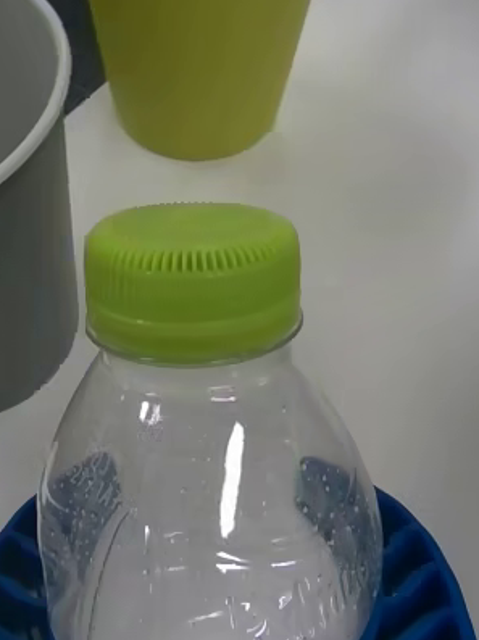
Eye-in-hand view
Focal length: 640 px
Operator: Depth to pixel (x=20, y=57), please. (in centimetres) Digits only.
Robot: 33.9
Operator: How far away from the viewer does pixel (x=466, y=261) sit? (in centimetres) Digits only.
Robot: 53.2
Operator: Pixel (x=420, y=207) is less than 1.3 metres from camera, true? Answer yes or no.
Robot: yes
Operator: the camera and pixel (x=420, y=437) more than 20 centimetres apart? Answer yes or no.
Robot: yes
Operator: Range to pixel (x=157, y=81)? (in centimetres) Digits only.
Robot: 48.2
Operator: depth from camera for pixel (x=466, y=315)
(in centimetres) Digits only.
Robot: 50.6
